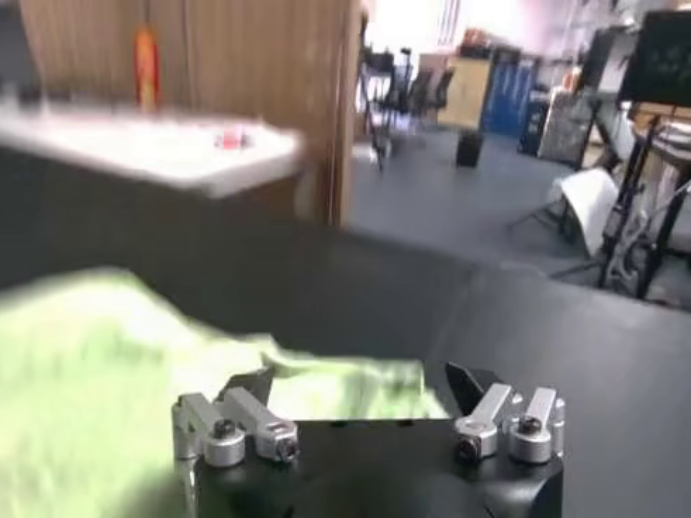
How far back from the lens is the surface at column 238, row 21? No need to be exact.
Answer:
Maybe 138 cm.
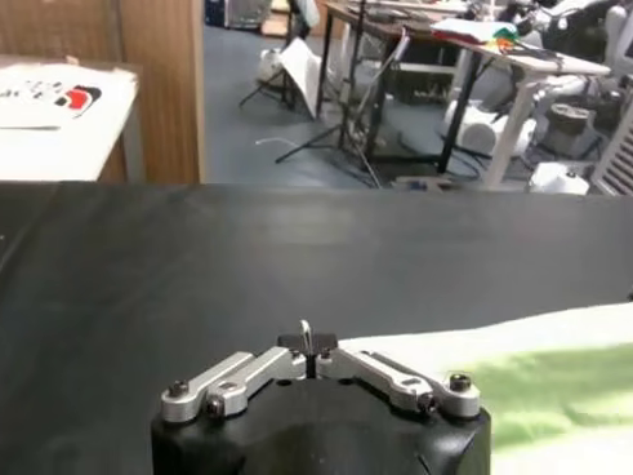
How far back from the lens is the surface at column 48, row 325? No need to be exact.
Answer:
Maybe 31 cm.
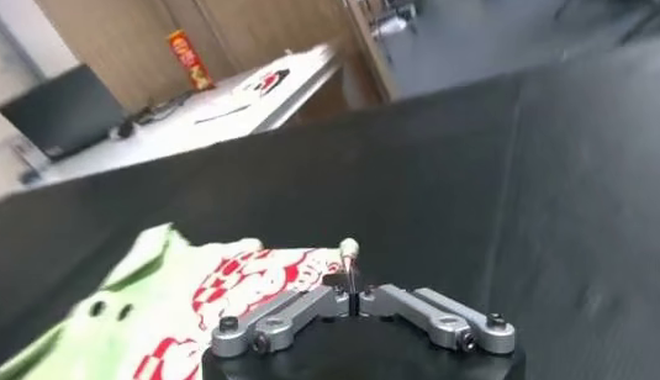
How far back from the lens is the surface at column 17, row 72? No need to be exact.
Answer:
Maybe 289 cm.
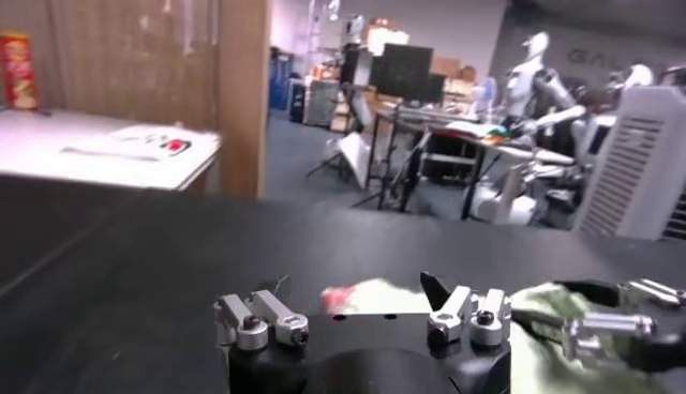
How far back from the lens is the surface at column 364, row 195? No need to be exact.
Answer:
Maybe 326 cm.
